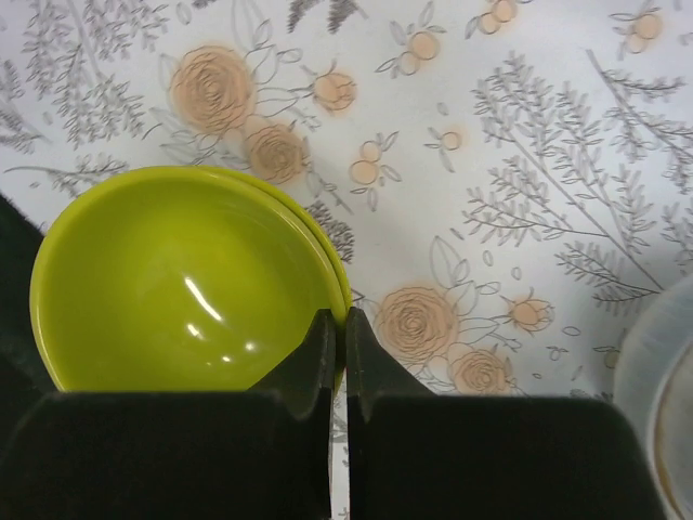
For this image, determine the depth of pixel <377, 228>. Use centimetres. Leave out the unit.
20.2

Straight-line distance, pixel <377, 228> to pixel <338, 217>? Use centimetres. Leave out the unit.
1.9

Find the depth of pixel <602, 287>. Use centimetres. Leave out the unit.
19.9

